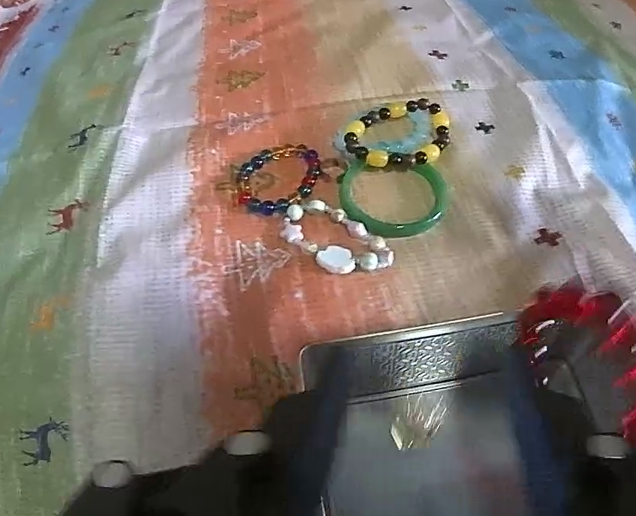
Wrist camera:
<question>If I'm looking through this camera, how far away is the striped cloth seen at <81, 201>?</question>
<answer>31.5 cm.</answer>
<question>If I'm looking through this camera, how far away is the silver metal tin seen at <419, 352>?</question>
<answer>18.7 cm.</answer>
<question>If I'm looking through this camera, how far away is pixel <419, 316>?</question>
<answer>25.3 cm.</answer>
